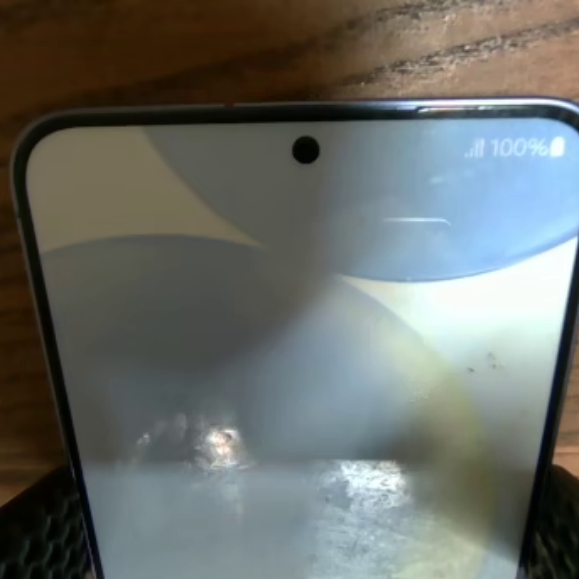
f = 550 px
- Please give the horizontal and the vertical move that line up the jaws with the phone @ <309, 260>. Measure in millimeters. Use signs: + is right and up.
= [3, 46]
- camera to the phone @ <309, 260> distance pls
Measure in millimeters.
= 72
